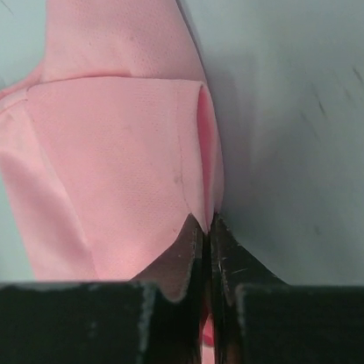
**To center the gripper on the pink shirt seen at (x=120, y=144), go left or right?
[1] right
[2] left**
[2] left

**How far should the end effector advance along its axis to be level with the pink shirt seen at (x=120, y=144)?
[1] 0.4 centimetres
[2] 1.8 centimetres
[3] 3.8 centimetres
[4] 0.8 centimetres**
[3] 3.8 centimetres

